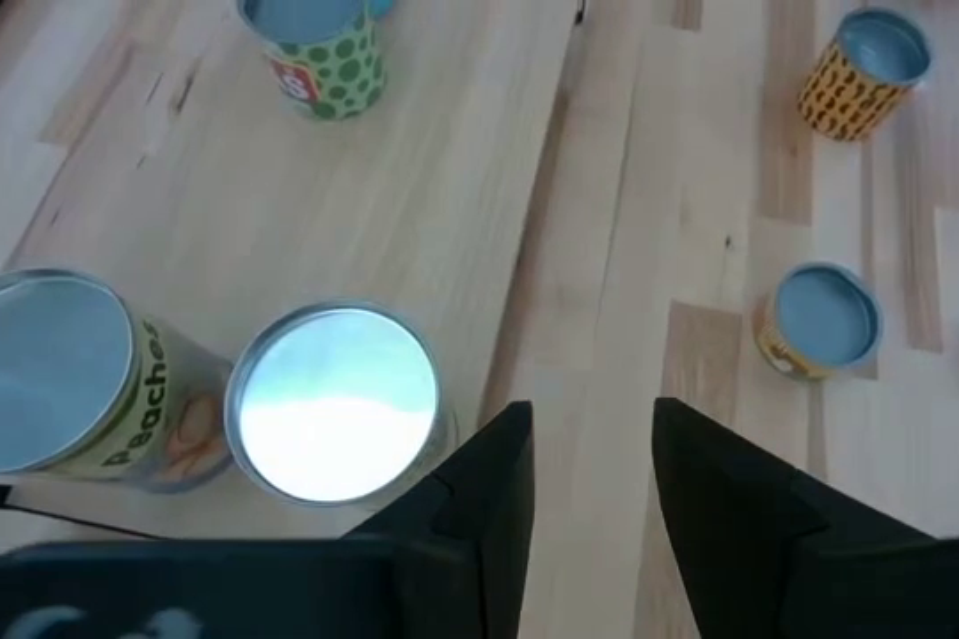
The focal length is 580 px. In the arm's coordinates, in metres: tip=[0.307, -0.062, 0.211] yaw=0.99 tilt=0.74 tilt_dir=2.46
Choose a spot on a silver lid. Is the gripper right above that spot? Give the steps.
Silver lid: pixel (334, 384)
Where the gripper would land: (521, 510)
Offset right in the image ≈ -0.071 m
Offset up in the image ≈ 0.029 m
Image right, in the arm's axes = (cos(yaw), sin(yaw)) = (cos(0.99), sin(0.99)) = (0.549, 0.836)
Image up, in the arm's axes = (-sin(yaw), cos(yaw)) = (-0.836, 0.549)
Move = offset right · image right + offset up · image up = -0.071 · (0.549, 0.836) + 0.029 · (-0.836, 0.549) = (-0.063, -0.043) m
New position = tip + move = (0.307, -0.062) + (-0.063, -0.043) = (0.244, -0.105) m
Length of the move = √((-0.063)² + (-0.043)²) = 0.076 m
Lined up (within 0.02 m)? 0.076 ≥ 0.02, so no
